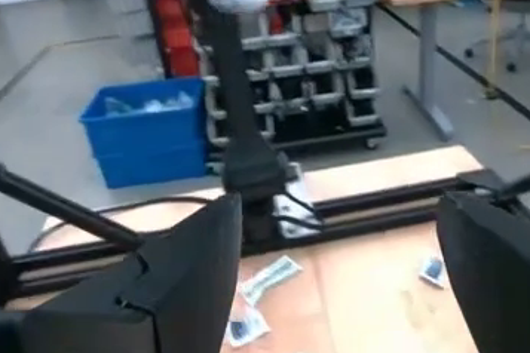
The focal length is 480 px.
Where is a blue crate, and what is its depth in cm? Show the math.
Position in the image: (143, 132)
Edge pixels: (84, 125), (202, 112)
Size in pixels = √((202 - 84)² + (125 - 112)²) = 119 px
Actual size ≈ 56.2 cm
Distance = focal length · actual size / size in pixels = 480 · 56.2 / 119 = 226.7 cm
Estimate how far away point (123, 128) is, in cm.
229.6
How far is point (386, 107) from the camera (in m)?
3.04
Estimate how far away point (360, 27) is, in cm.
231.6
